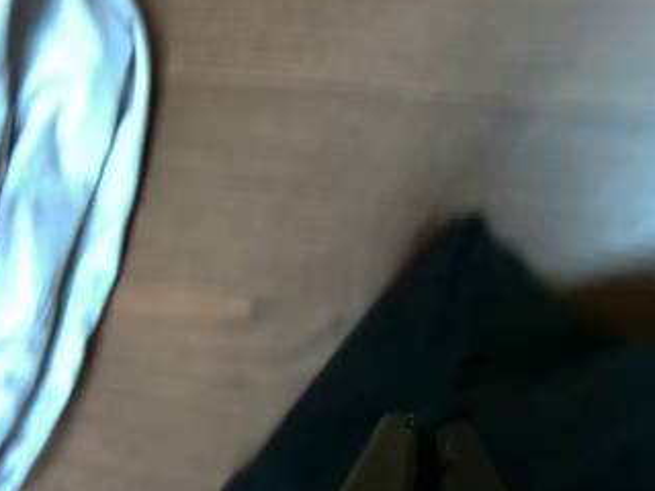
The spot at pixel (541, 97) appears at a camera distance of 24 centimetres.
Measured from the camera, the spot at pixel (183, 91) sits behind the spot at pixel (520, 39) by 5 centimetres.
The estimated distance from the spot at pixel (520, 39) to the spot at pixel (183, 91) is 14 centimetres.
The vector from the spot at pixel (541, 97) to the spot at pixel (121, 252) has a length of 19 centimetres.
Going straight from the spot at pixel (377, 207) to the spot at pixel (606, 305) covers 10 centimetres.
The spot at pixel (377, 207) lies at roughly 26 centimetres from the camera.
